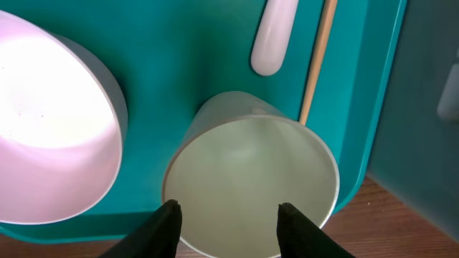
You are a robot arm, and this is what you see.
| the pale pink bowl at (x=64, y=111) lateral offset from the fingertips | Left: 0.115 m |
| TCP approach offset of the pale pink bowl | 0.080 m |
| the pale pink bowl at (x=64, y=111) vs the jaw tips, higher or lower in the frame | Higher |
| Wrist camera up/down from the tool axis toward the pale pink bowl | Up |
